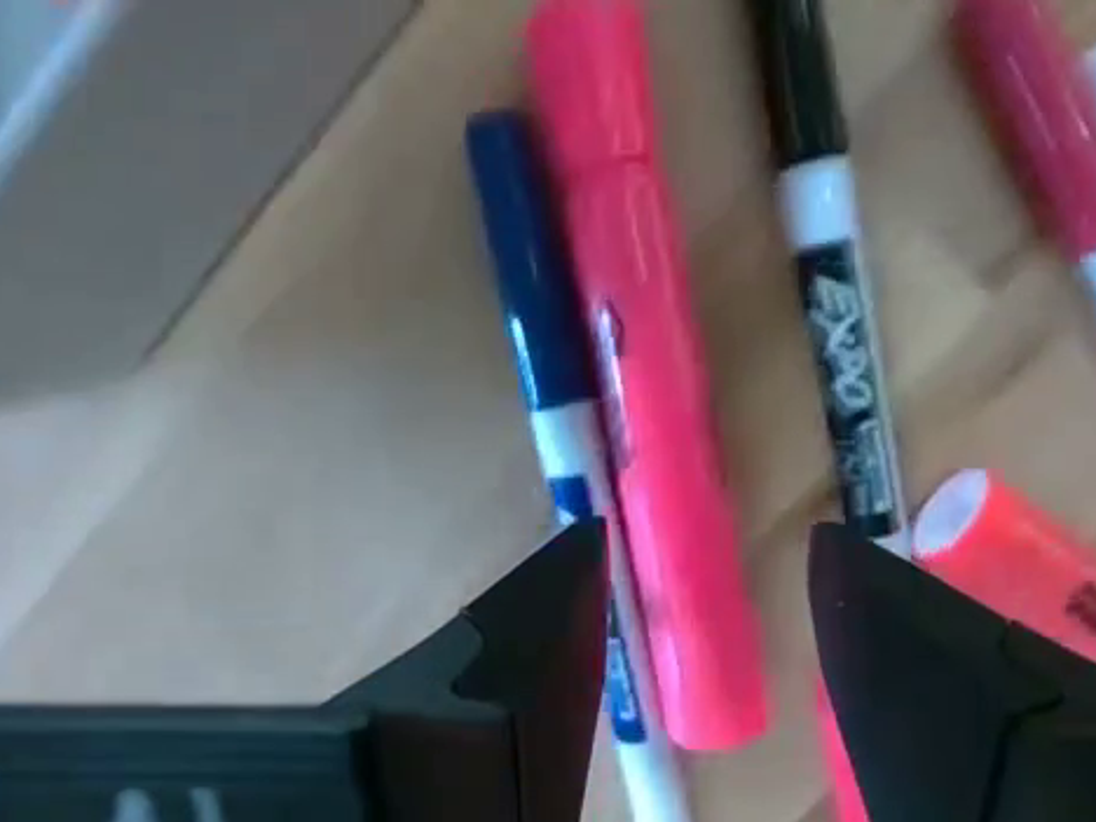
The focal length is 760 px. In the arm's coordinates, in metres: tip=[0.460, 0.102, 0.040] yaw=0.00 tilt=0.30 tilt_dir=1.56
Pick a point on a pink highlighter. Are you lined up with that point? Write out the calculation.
Pink highlighter: pixel (649, 401)
Going straight down, the gripper lands at: (718, 546)
Offset right in the image ≈ -0.011 m
Offset up in the image ≈ 0.023 m
Image right, in the arm's axes = (cos(yaw), sin(yaw)) = (cos(0.00), sin(0.00)) = (1.000, 0.000)
Image up, in the arm's axes = (-sin(yaw), cos(yaw)) = (0.000, 1.000)
Move = offset right × image right + offset up × image up = -0.011 × (1.000, 0.000) + 0.023 × (0.000, 1.000) = (-0.011, 0.023) m
Target = tip + move = (0.460, 0.102) + (-0.011, 0.023) = (0.449, 0.125) m
Length of the move = √((-0.011)² + 0.023²) = 0.025 m
Lined up (within 0.02 m)? 0.025 ≥ 0.02, so no
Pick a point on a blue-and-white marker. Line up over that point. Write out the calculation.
Blue-and-white marker: pixel (532, 305)
Going straight down, the gripper lands at: (718, 546)
Offset right in the image ≈ -0.029 m
Offset up in the image ≈ 0.038 m
Image right, in the arm's axes = (cos(yaw), sin(yaw)) = (cos(0.00), sin(0.00)) = (1.000, 0.000)
Image up, in the arm's axes = (-sin(yaw), cos(yaw)) = (0.000, 1.000)
Move = offset right × image right + offset up × image up = -0.029 × (1.000, 0.000) + 0.038 × (0.000, 1.000) = (-0.029, 0.038) m
Target = tip + move = (0.460, 0.102) + (-0.029, 0.038) = (0.431, 0.140) m
Length of the move = √((-0.029)² + 0.038²) = 0.048 m
Already lined up (within 0.02 m)? 0.048 ≥ 0.02, so no
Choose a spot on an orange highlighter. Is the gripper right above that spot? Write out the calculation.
Orange highlighter: pixel (1071, 584)
Going straight down, the gripper lands at: (718, 546)
Offset right in the image ≈ 0.055 m
Offset up in the image ≈ -0.006 m
Image right, in the arm's axes = (cos(yaw), sin(yaw)) = (cos(0.00), sin(0.00)) = (1.000, 0.000)
Image up, in the arm's axes = (-sin(yaw), cos(yaw)) = (0.000, 1.000)
Move = offset right × image right + offset up × image up = 0.055 × (1.000, 0.000) + (-0.006) × (0.000, 1.000) = (0.055, -0.006) m
Target = tip + move = (0.460, 0.102) + (0.055, -0.006) = (0.515, 0.096) m
Length of the move = √(0.055² + (-0.006)²) = 0.055 m
Lined up (within 0.02 m)? 0.055 ≥ 0.02, so no
